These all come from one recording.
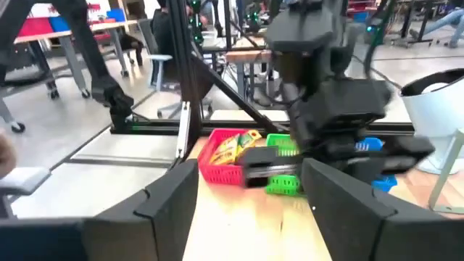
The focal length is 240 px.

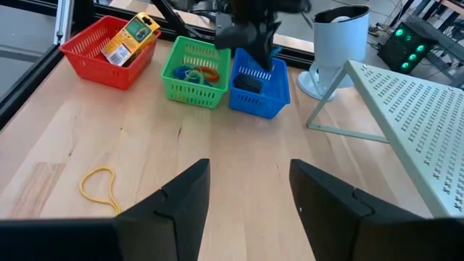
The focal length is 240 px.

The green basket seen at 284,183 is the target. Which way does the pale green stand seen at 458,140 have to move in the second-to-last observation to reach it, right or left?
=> Left.
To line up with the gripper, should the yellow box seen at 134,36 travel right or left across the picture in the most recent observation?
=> Right.
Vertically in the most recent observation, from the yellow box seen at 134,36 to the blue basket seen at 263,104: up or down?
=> Down.
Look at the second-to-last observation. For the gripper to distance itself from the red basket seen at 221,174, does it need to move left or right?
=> Right.
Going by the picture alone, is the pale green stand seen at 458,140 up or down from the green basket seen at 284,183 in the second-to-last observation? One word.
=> Up.
